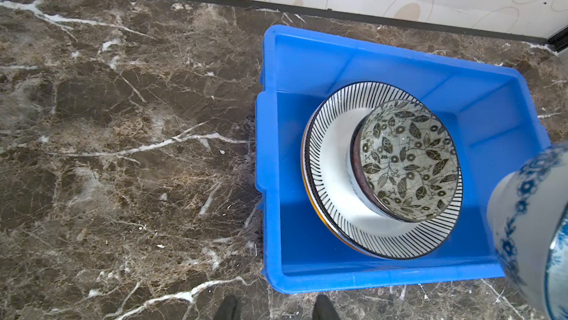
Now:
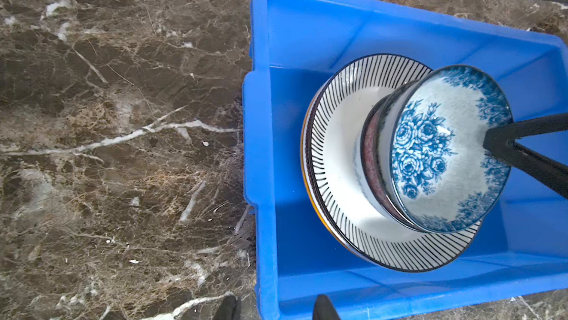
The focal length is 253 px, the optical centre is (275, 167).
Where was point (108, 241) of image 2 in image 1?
[140, 228]
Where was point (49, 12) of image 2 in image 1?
[104, 48]
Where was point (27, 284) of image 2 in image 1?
[74, 260]
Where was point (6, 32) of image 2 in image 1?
[72, 62]
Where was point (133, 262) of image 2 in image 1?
[160, 246]
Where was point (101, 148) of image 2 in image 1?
[139, 152]
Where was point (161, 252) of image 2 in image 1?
[183, 239]
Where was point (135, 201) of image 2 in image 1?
[164, 196]
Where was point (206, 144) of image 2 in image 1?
[222, 152]
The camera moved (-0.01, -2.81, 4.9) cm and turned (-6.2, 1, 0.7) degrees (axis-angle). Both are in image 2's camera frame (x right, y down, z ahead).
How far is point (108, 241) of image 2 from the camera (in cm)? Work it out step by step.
In image 1: (140, 228)
Lens distortion: small
Corrected for the turn = (140, 228) rotated by (6.2, -1, -0.7) degrees = (138, 202)
Disparity in y = 202 - 241 = -39 px
Pixels from centre = 202 - 167 = 35 px
Depth = (focal length * move down - pixels from centre * move ahead) / disparity = (253 * (-2.81) - 35 * 4.9) / (-39) = (-710.93 - 171.5) / (-39) = -882.43 / (-39) = 22.6 cm
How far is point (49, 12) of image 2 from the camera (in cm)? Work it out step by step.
In image 1: (104, 48)
Lens distortion: small, but non-square pixels can throw off triangulation
Depth by eye ~ 24.7 cm
